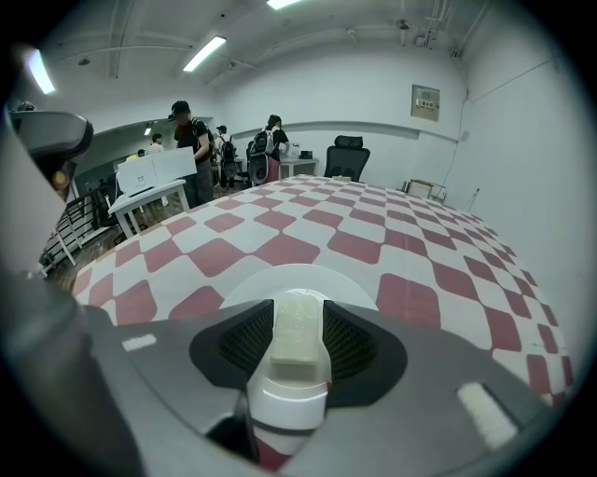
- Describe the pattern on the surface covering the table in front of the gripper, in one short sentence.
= It has a checked pattern of red and white squares.
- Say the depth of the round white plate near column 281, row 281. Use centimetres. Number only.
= 15
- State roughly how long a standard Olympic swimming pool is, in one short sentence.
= A standard Olympic swimming pool is 50 metres long.
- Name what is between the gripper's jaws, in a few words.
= A pale, whitish block-shaped object
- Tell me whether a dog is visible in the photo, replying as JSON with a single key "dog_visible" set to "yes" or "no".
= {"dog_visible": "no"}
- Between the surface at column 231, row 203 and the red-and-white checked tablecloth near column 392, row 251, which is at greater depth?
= surface at column 231, row 203
